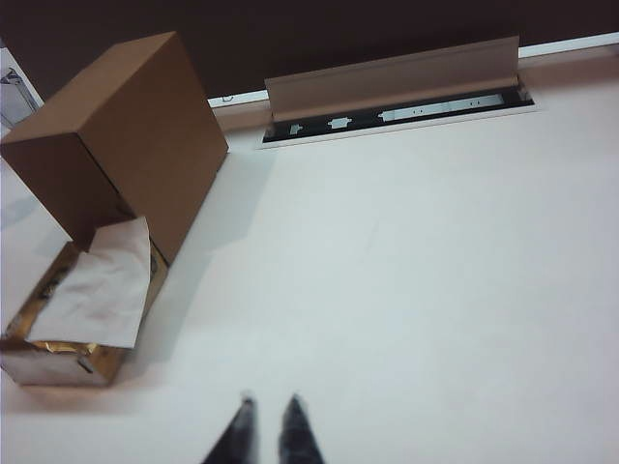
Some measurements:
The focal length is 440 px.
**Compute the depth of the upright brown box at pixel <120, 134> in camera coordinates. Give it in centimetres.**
42.6 centimetres

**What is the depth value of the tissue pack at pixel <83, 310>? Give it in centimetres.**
38.4 centimetres

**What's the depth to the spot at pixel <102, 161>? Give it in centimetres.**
39.8 centimetres

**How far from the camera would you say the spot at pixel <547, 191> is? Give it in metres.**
0.454 metres

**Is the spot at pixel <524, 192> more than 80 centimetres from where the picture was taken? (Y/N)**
N

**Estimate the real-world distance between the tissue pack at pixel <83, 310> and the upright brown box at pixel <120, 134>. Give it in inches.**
6.6 inches

